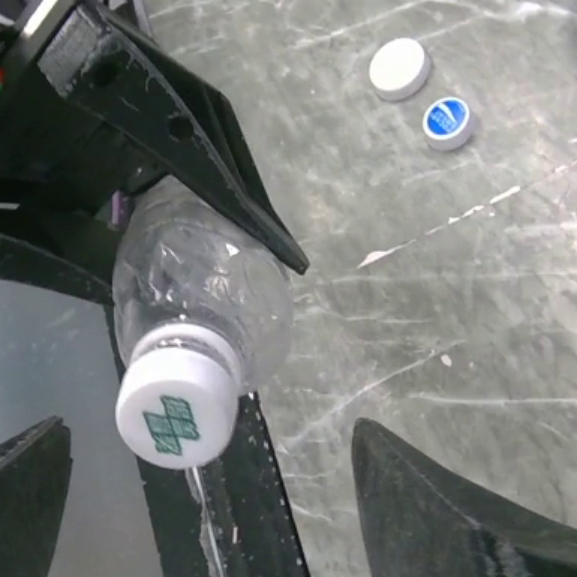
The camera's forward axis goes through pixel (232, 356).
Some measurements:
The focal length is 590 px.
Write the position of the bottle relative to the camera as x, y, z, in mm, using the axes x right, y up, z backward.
[-9, 19, -173]

